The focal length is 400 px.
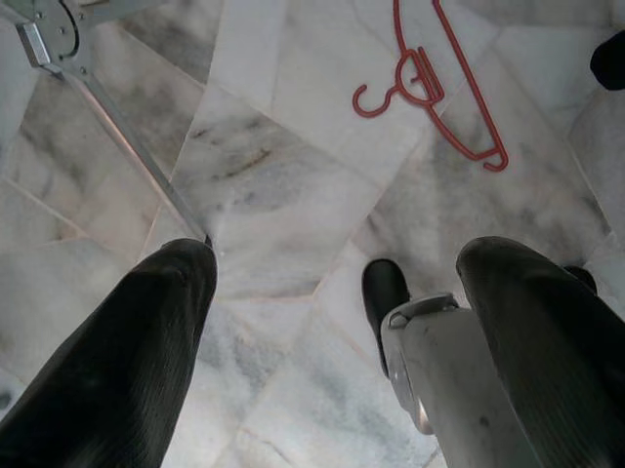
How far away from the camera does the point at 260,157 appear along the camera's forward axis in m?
0.65

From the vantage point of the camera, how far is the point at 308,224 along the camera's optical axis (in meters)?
0.65

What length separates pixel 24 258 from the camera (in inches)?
28.00

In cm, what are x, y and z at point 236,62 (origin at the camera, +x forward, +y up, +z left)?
(65.5, 28.2, 12.9)

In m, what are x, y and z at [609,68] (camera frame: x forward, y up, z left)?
(0.535, 0.223, -0.398)

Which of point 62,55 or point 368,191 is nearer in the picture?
point 62,55

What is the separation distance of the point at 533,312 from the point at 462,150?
23.44 inches

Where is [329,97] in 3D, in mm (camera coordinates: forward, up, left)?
(638, 220, -23)

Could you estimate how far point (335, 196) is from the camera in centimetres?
64.1

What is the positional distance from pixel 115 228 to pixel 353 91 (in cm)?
46.4

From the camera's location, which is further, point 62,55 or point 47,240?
point 47,240

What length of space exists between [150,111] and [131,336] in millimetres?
701

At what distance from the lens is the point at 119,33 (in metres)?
0.68

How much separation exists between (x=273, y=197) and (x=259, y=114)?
0.455ft

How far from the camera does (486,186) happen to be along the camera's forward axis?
0.61m

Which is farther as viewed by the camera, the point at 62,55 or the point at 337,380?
the point at 337,380

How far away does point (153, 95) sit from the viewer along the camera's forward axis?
67.4cm

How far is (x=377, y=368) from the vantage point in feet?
2.08

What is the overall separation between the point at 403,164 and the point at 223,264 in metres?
0.34

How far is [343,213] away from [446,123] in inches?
8.39

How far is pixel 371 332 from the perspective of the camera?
0.64 m
